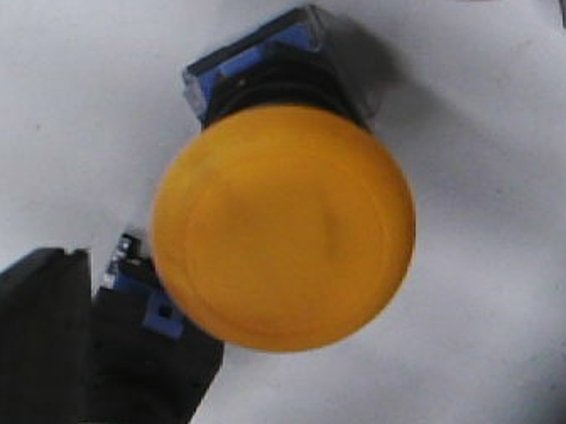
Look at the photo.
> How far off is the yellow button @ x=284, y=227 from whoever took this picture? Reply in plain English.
The camera is separated from the yellow button @ x=284, y=227 by 11.9 centimetres.
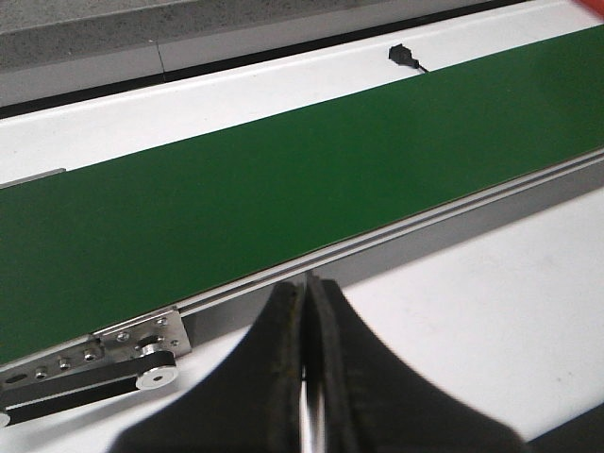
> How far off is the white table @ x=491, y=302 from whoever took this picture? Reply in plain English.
The camera is separated from the white table @ x=491, y=302 by 37.6 centimetres.
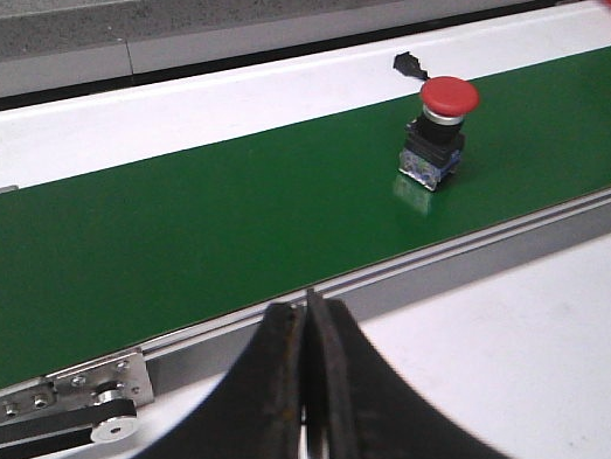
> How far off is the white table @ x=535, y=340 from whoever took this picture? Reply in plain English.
The camera is separated from the white table @ x=535, y=340 by 41.9 centimetres.
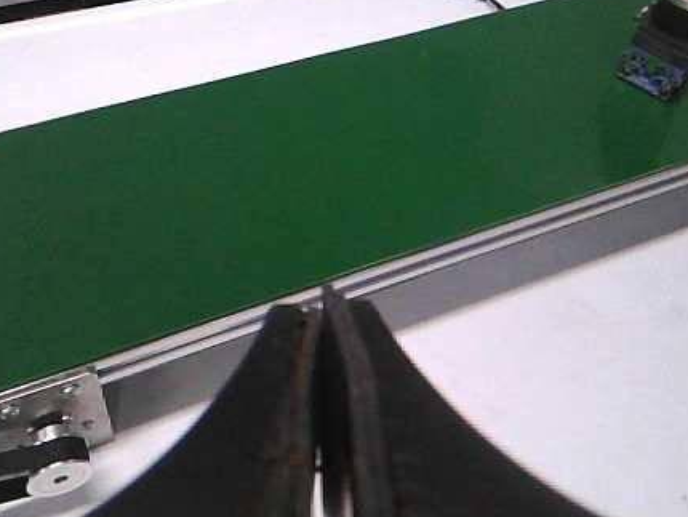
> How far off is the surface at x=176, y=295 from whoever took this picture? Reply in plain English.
The camera is separated from the surface at x=176, y=295 by 35.4 centimetres.
